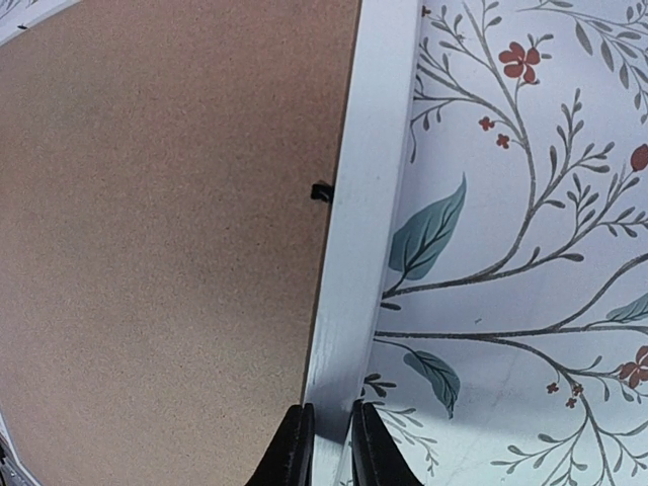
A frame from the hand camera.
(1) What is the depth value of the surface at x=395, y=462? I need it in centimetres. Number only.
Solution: 6.0
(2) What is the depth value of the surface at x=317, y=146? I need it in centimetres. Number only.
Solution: 9.2
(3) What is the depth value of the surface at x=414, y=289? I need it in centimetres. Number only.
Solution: 9.7
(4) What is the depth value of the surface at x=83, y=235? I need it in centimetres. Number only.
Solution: 12.3
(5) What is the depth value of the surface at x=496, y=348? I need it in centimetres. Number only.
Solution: 9.2
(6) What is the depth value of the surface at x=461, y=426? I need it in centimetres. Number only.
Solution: 9.7
